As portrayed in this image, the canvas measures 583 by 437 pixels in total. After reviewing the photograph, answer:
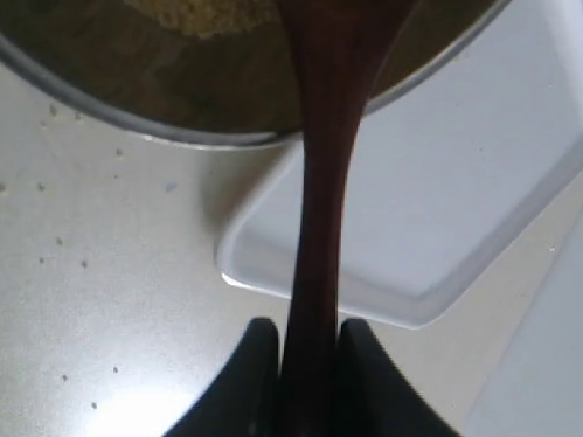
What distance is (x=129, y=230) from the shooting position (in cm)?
20.5

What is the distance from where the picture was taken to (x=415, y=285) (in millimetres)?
381

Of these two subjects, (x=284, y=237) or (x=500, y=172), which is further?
(x=500, y=172)

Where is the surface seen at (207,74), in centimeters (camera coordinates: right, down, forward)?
(-1.7, -3.0, 11.9)

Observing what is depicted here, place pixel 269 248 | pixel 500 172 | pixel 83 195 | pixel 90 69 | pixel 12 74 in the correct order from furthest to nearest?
pixel 500 172
pixel 269 248
pixel 83 195
pixel 12 74
pixel 90 69

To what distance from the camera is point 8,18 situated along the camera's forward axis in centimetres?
8.0

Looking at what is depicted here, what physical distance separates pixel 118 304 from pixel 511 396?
597mm

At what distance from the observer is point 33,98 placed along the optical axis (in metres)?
0.15

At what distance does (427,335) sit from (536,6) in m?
0.28

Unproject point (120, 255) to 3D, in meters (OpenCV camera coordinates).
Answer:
(-0.061, 0.013, 0.210)

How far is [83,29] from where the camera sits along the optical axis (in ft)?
0.33

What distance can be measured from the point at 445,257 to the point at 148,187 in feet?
0.79

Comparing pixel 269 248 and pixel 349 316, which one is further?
pixel 349 316

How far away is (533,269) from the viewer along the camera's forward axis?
1.709 ft

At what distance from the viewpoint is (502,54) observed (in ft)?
0.86

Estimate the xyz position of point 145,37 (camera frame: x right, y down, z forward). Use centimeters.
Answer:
(-2.8, -3.5, 11.3)

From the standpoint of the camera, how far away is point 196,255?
0.770 feet

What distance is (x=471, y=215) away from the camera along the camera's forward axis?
36.1 cm

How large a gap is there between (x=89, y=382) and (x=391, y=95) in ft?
0.61

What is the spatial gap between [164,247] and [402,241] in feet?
0.51

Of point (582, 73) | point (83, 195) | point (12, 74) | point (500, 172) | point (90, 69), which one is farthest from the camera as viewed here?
point (500, 172)

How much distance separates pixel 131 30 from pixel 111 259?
11.5 cm

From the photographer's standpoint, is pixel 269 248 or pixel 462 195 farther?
pixel 462 195
